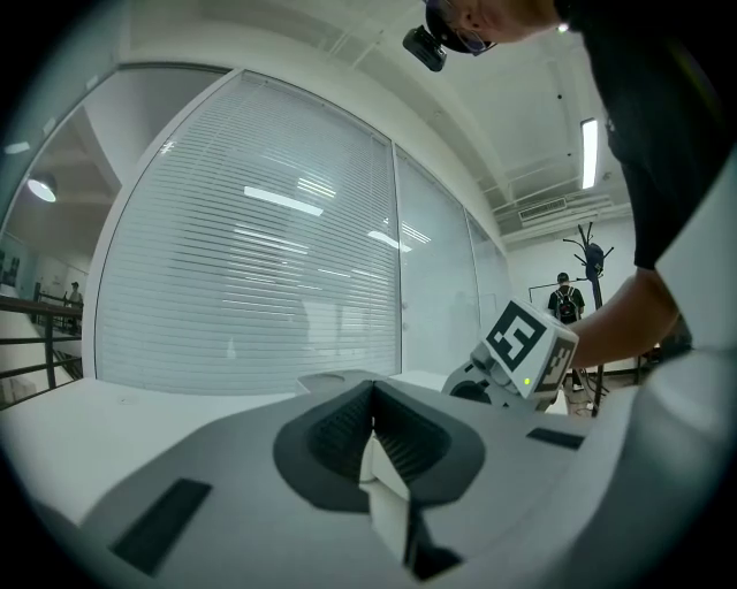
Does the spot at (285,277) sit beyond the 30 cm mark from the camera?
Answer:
Yes
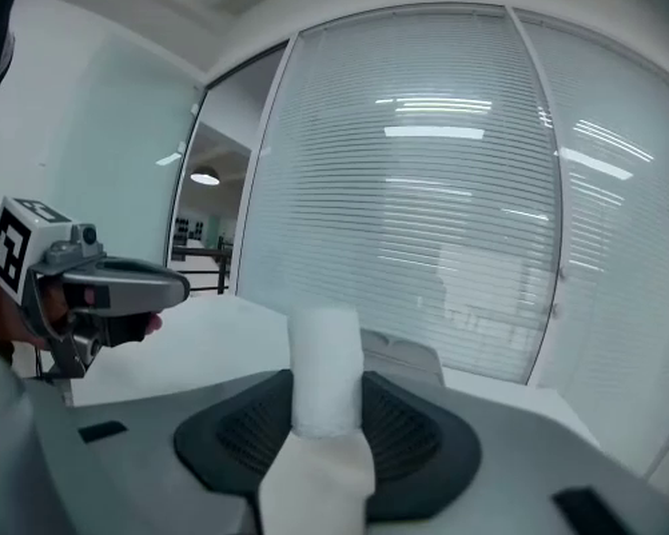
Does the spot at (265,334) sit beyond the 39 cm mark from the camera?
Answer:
Yes
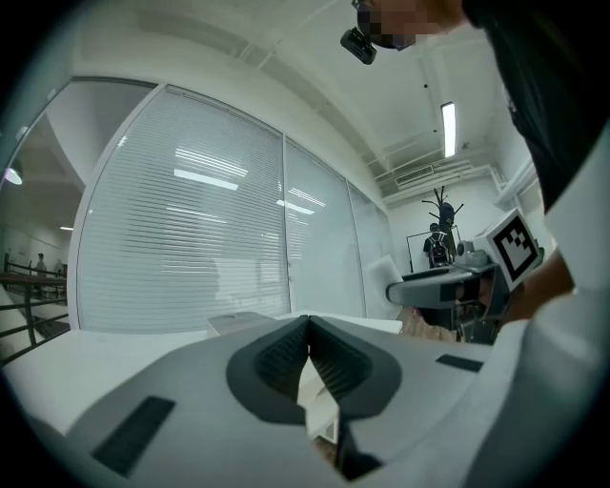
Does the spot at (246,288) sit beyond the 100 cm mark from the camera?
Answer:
No
